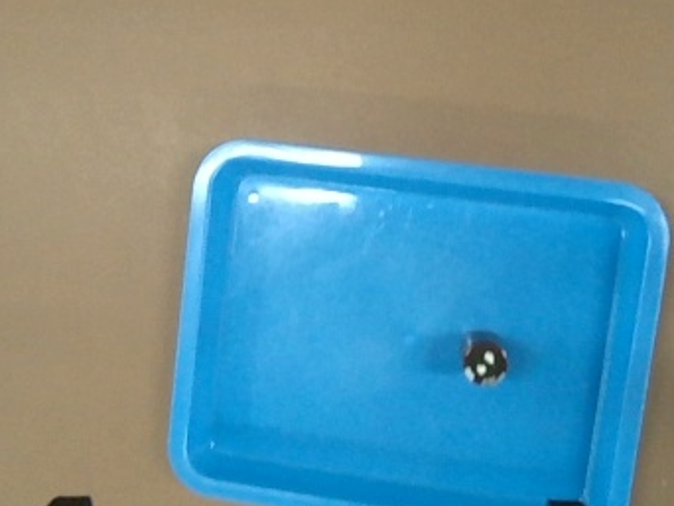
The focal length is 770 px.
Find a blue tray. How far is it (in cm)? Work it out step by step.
Location: (345, 270)
Opposite edges: (182, 320), (646, 374)
Size in the image = sqrt((646 - 182)^2 + (374 - 320)^2) = 467 px
True size ≈ 33.4 cm
Distance = focal length * true size / size in the image = 770 * 33.4 / 467 = 55.1 cm
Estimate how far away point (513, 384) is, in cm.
56.6
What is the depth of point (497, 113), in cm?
55.3
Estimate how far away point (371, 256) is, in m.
0.569
